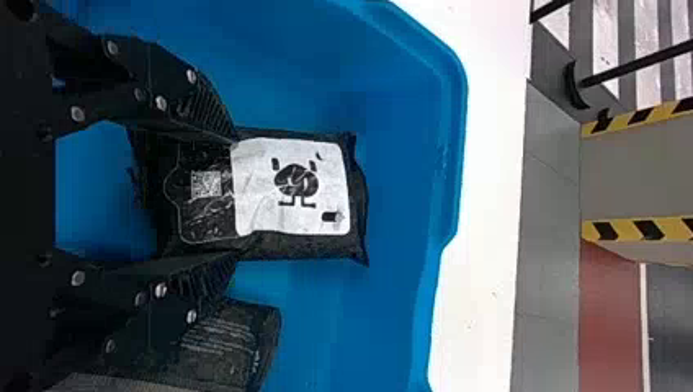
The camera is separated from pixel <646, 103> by 2.99 metres.
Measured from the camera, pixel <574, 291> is 1.89 metres away.
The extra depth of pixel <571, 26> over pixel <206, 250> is 2.13 metres.
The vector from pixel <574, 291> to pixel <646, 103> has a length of 2.15 metres.
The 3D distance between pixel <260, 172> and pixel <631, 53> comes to 3.69 metres.
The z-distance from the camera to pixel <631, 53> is 2.85 metres.
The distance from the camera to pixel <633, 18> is 2.97 metres.
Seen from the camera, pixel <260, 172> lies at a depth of 0.20 metres.
